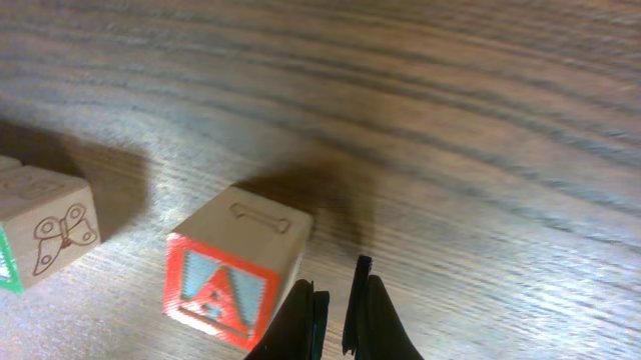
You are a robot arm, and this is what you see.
Query: What's the distance from my viewpoint to the spot at (116, 164)? [inches] Format: JSON
Result: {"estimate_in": 4.5}
Query: What's the distance from my viewpoint to the spot at (553, 316)? [inches] Format: JSON
Result: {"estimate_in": 3.8}
Query: What's the distance from my viewpoint to the spot at (163, 316)? [inches] Format: JSON
Result: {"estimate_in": 5.5}
